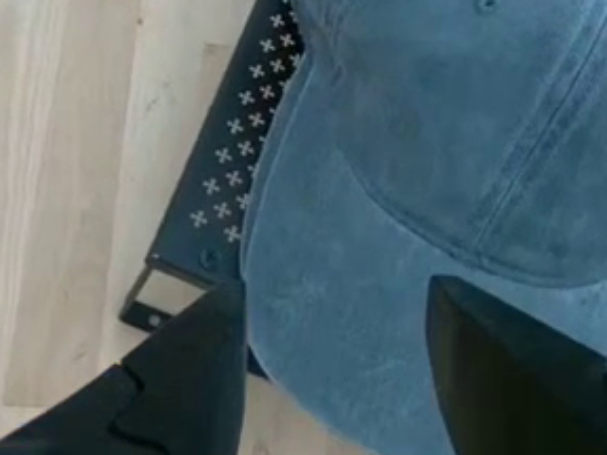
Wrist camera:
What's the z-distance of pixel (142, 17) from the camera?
It's 0.465 metres away.
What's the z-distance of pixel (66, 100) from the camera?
It's 0.428 metres away.
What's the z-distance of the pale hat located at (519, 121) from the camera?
It's 0.221 metres away.
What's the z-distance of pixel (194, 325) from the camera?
It's 0.086 metres away.
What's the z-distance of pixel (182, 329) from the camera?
It's 0.085 metres away.
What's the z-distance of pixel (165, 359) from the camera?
It's 0.075 metres away.
